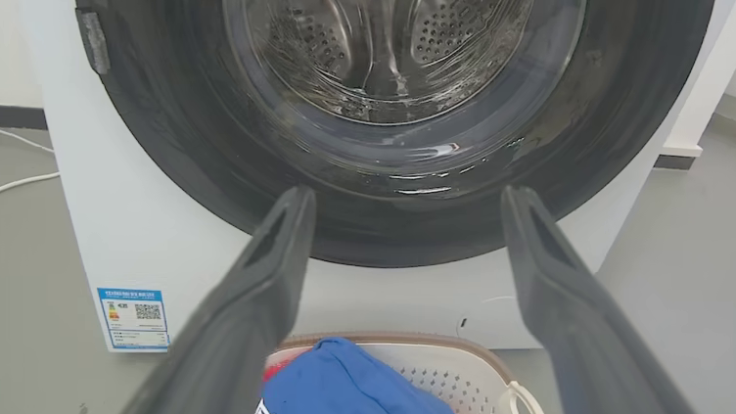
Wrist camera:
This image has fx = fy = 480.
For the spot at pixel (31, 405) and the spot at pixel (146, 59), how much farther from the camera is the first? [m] 0.234m
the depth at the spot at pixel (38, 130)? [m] 1.084m
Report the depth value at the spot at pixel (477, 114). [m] 0.497m
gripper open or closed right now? The gripper is open, with its two fingers spread apart.
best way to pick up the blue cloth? pinch a fold and lift straight up
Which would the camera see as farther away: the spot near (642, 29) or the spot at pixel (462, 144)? the spot at pixel (462, 144)
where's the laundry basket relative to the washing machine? on the floor in front of it
